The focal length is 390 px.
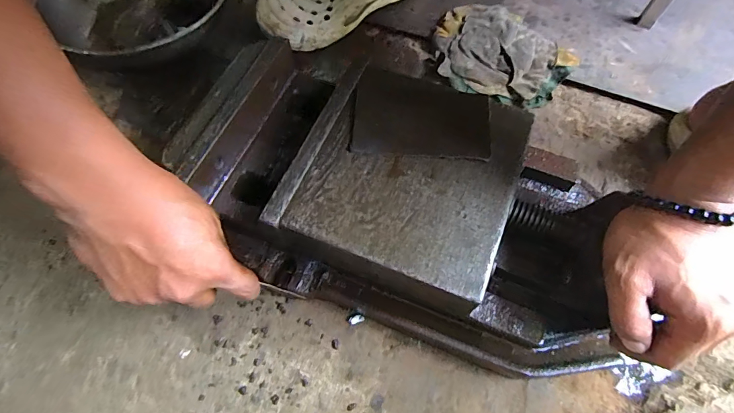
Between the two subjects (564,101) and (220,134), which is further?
(564,101)

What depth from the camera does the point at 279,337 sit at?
0.37 meters

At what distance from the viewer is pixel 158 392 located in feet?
1.17

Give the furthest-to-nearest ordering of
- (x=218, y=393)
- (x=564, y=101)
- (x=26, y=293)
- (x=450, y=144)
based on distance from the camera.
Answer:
1. (x=564, y=101)
2. (x=26, y=293)
3. (x=218, y=393)
4. (x=450, y=144)

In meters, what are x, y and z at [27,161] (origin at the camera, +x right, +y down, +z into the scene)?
(-0.185, -0.024, 0.212)

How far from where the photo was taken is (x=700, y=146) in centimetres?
23.4

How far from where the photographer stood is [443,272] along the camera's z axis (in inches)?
10.79

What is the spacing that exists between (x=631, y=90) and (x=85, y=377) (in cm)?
68.4

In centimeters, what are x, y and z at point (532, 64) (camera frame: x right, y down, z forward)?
(21.2, -18.1, 49.9)

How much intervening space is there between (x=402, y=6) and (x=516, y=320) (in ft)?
1.51

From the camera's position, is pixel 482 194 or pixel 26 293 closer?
pixel 482 194

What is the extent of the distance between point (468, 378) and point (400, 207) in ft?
0.59

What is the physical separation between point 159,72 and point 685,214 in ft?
1.82

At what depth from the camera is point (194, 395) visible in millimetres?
354

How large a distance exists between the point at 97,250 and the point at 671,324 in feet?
1.17

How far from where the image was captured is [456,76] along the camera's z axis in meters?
0.50

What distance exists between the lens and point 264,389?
1.163ft

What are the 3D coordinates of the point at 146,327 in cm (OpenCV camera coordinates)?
(-21.5, 11.8, 38.0)

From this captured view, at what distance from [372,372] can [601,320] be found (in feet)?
0.66

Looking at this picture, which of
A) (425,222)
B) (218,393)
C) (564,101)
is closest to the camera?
(425,222)

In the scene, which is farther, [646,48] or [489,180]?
[646,48]

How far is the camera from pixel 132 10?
1.884ft

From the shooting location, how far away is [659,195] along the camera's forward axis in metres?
0.25
